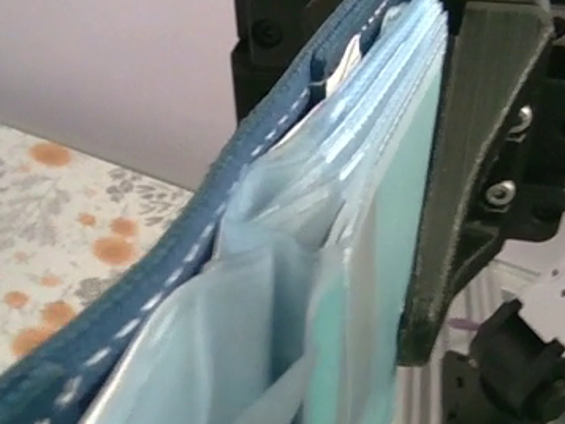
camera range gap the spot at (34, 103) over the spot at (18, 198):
16.1 cm
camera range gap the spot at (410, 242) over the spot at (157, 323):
5.6 cm
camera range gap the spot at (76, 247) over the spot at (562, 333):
16.6 cm
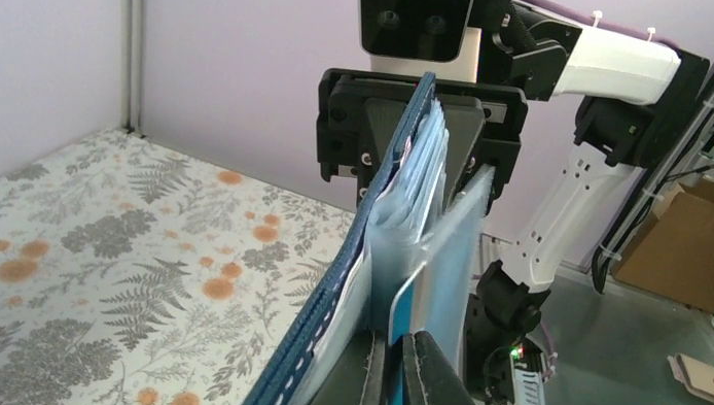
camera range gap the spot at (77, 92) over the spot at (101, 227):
12.3 cm
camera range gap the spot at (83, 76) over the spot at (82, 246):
16.4 cm
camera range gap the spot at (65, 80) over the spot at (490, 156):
54.4 cm
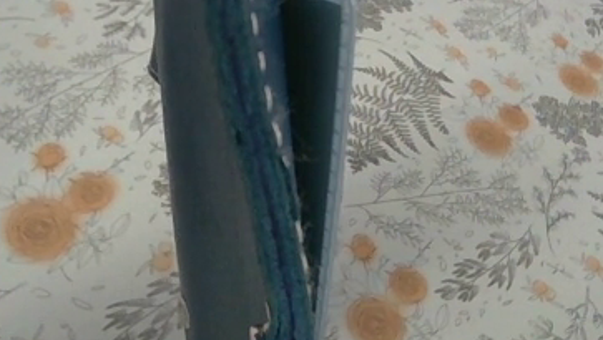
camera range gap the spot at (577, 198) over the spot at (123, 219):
12.7 cm
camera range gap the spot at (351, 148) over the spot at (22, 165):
9.1 cm
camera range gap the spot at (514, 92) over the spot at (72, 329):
23.8 cm
